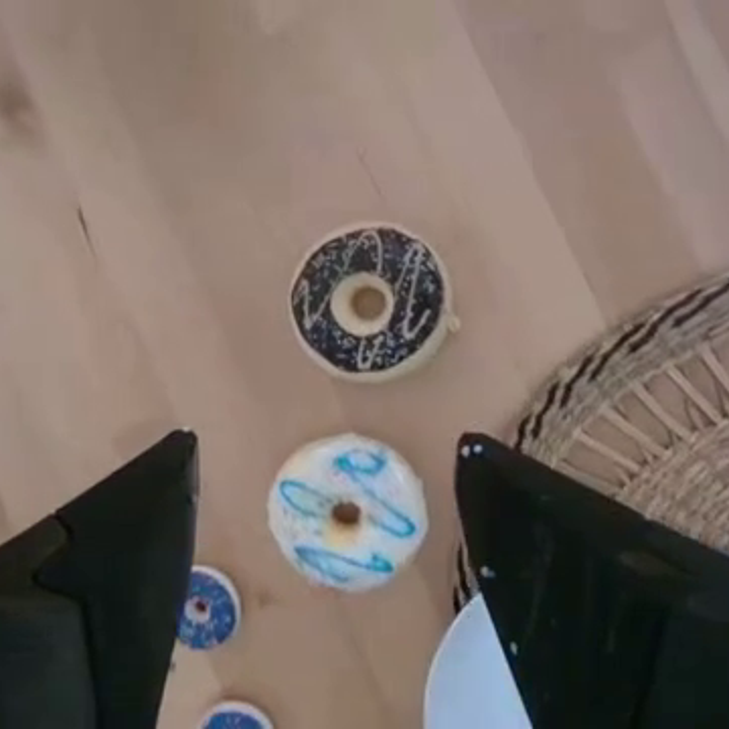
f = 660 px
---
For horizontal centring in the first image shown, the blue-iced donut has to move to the right.
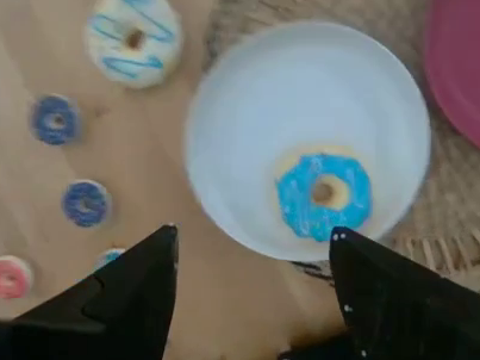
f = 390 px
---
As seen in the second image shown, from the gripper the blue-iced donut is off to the right.
